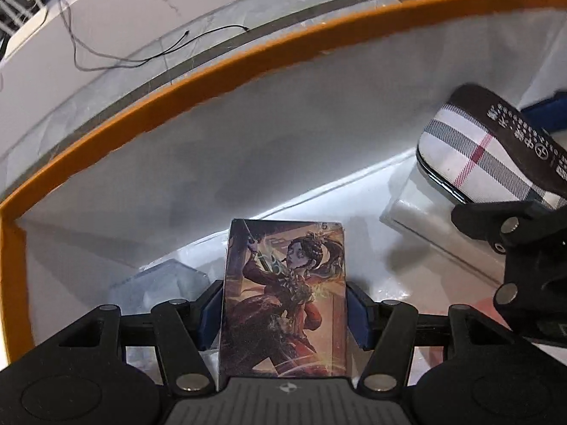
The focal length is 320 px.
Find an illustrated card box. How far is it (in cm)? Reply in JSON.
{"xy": [285, 324], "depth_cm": 11.8}
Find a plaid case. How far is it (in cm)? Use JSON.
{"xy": [461, 152], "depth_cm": 12.5}
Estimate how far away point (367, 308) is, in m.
0.101
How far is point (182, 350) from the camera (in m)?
0.070
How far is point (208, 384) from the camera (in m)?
0.059
